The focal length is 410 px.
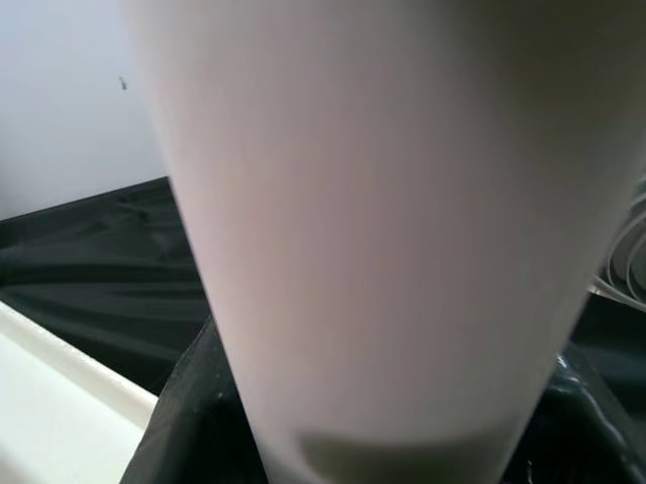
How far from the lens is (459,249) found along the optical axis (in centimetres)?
4.6

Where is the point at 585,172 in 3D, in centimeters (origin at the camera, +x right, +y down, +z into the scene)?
(2.9, -0.7, 4.4)

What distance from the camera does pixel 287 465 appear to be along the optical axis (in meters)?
0.062

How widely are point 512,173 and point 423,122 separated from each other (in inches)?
0.44

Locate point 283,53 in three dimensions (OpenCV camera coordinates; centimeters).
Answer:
(-0.4, -1.8, 3.9)

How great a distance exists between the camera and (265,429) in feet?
0.197

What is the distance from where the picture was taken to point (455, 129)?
40mm

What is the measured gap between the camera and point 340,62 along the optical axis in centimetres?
3.9

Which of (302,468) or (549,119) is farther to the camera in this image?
(302,468)

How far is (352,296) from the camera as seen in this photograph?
0.049 meters

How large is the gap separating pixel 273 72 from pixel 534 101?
25 mm

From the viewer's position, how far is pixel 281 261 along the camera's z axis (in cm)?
4.9

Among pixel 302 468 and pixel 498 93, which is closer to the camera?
pixel 498 93

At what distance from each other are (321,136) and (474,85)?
0.61 inches

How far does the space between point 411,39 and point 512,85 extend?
11 mm

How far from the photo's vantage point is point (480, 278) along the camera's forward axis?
48mm

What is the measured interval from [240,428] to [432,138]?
4.9 cm

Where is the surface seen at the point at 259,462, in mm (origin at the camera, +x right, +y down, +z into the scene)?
(-10, 36, 65)

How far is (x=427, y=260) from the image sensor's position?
0.152ft

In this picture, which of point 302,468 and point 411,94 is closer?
point 411,94
